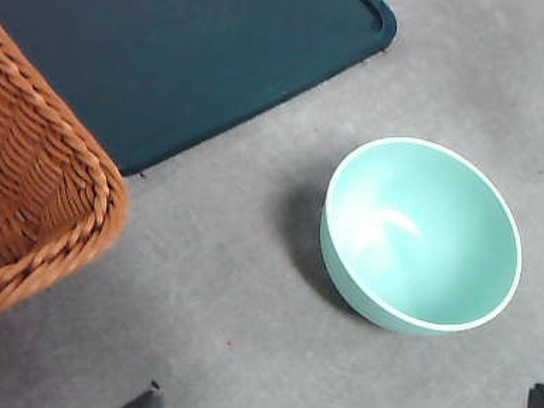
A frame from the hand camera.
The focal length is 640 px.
### Toward the wicker basket at 14,197: must the bowl at 420,237 shift left or right in the frame?
Left.

### Would the fingertips undershoot the level of the bowl at 420,237 were the gripper moved 10 cm forward along its axis?
Yep.

